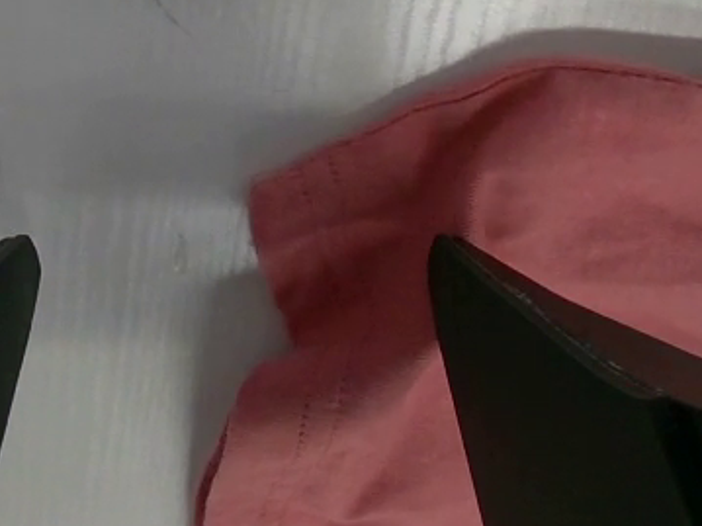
Q1. Checking alignment with the cloth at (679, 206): does the arm go left or right?
A1. With respect to the fingers, the cloth is located on the right.

